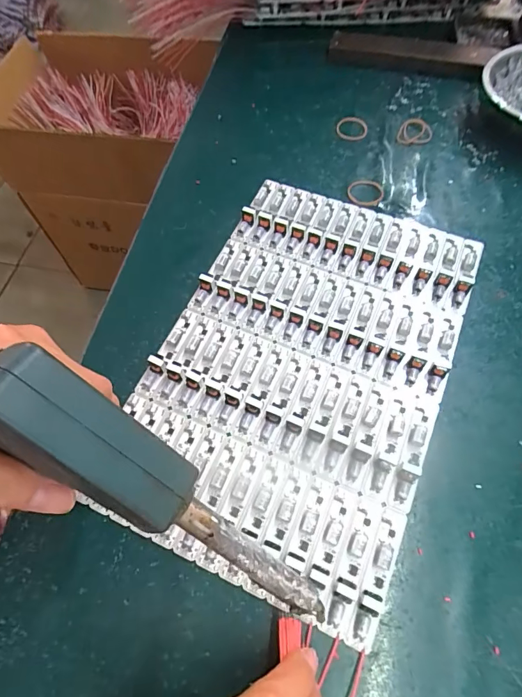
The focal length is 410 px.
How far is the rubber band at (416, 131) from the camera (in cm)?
39.2
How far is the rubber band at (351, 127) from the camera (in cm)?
40.4
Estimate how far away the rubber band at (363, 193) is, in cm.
36.2
